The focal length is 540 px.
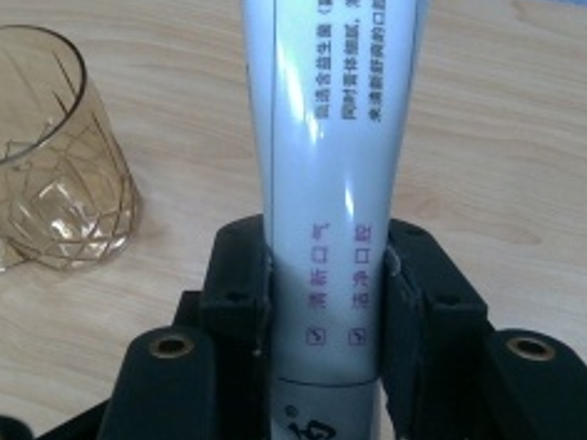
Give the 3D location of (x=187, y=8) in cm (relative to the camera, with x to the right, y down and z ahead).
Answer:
(-7.6, -15.1, 38.8)

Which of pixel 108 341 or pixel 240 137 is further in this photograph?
pixel 240 137

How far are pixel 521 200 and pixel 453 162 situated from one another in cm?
4.1

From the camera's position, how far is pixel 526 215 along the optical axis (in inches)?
11.64

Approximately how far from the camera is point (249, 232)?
9.6cm

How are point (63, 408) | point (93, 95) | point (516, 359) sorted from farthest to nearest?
1. point (63, 408)
2. point (93, 95)
3. point (516, 359)

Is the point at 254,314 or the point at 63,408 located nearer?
the point at 254,314

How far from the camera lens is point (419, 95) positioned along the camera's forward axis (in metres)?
0.341

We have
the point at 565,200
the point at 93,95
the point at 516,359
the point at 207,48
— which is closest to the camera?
the point at 516,359

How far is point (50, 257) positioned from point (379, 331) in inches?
8.61

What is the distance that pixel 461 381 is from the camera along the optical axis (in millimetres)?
77

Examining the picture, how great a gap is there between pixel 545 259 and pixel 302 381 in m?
0.231

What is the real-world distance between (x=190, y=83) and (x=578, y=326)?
10.27 inches

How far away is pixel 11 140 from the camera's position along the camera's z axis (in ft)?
0.914

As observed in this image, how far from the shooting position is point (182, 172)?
313 millimetres

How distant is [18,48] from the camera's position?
0.242 meters

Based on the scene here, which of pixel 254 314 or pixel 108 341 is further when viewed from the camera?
pixel 108 341

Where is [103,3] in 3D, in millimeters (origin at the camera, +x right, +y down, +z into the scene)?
(-140, -159, 394)

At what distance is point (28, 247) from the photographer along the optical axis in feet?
0.834

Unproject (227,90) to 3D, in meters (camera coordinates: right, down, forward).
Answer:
(-0.042, -0.082, 0.345)

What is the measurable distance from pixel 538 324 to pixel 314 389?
0.209 meters

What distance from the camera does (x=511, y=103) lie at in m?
0.336

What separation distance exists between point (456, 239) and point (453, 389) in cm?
22.0
